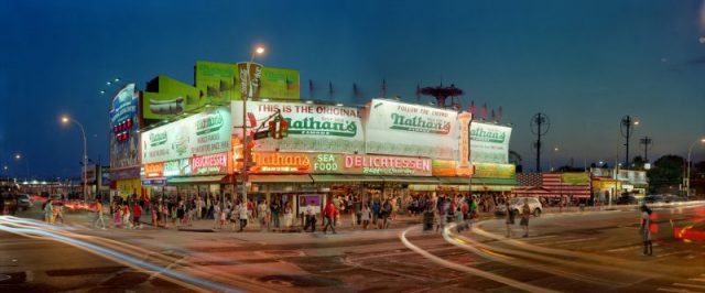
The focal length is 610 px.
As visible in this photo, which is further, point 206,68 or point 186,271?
point 206,68

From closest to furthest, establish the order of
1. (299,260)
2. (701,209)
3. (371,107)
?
1. (299,260)
2. (371,107)
3. (701,209)

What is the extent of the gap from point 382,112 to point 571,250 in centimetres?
2314

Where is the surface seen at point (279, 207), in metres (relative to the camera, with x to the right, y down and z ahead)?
(-3.82, 3.19, 31.98)

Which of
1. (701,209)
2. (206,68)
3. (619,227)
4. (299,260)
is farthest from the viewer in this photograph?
(206,68)

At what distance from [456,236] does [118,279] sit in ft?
53.3

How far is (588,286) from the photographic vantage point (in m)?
13.1

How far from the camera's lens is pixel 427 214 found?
29.7 m

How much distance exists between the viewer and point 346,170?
39.7m

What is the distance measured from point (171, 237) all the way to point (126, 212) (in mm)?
9671

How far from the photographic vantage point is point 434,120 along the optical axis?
153 ft

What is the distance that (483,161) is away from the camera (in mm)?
52344

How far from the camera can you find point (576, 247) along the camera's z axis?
2178 centimetres

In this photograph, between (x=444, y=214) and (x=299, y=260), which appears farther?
(x=444, y=214)

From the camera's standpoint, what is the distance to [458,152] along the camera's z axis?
159 feet

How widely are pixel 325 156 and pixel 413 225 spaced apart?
7.69m

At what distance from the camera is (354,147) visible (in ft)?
133

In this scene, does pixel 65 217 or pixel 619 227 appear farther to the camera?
pixel 65 217

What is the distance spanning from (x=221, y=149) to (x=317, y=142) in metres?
6.22

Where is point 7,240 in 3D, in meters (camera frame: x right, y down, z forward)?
(-13.03, 3.55, 23.12)

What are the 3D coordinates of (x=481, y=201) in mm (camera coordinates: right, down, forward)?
(10864, 4577, 51438)

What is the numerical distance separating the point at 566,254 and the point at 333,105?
22.6 m

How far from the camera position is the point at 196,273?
563 inches
